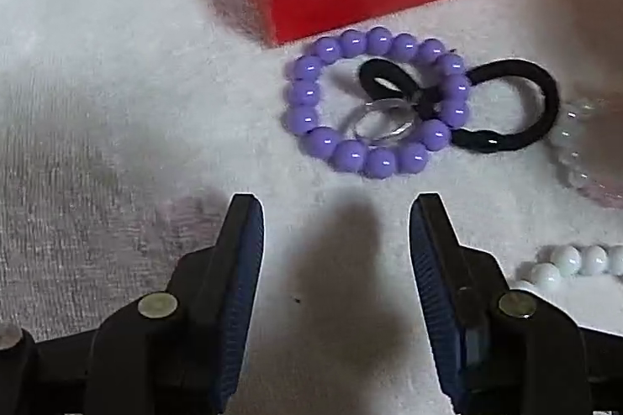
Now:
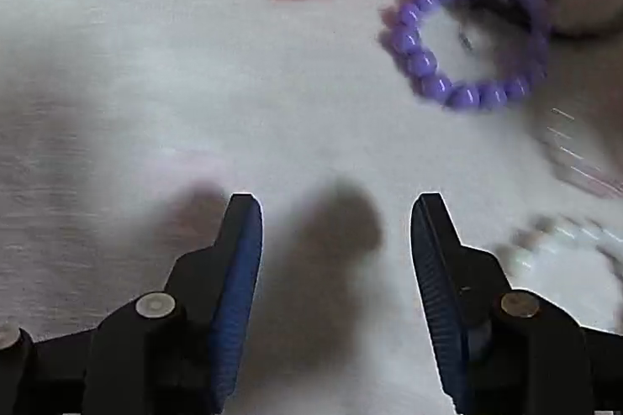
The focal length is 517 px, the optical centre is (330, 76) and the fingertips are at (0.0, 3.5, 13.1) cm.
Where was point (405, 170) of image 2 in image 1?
[405, 198]
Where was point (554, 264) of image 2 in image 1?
[565, 288]
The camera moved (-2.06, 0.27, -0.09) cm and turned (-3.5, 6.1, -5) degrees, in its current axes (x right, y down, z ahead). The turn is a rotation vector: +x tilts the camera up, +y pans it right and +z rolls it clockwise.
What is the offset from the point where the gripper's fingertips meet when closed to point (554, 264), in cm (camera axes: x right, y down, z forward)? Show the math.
Same point in image 1: (565, 288)
Lens distortion: large, but it mostly cancels out here
With the camera's turn undone = (565, 288) rotated by (3.5, -6.1, 5) degrees = (480, 261)
Shift in x = 480 − 554 = -74 px
Pixels from centre = 480 − 330 = 150 px
Depth = (focal length × move right − pixels from centre × move ahead) ÷ shift = (517 × (-2.06) − 150 × (-0.09)) ÷ (-74) = (-1065.02 − (-13.5)) ÷ (-74) = -1051.52 ÷ (-74) = 14.2 cm
Right of the camera ≈ 7.0 cm
Down from the camera ≈ 5.8 cm
From the fingertips = (right, down, depth) − fingertips = (7.0, 5.8, 14.2) − (0.0, 3.5, 13.1) = (7.0, 2.3, 1.1) cm
If I closed now, would that point be between the fingertips? no
